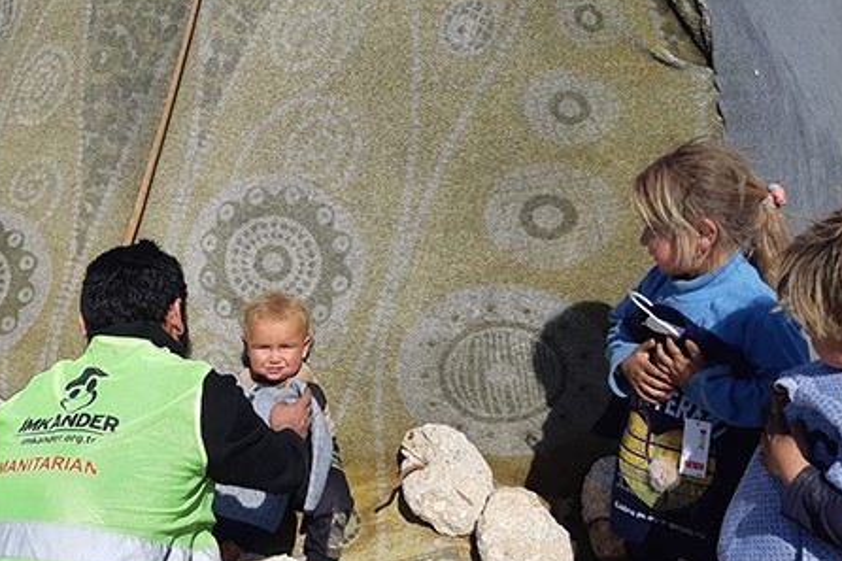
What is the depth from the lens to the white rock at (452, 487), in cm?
352.5
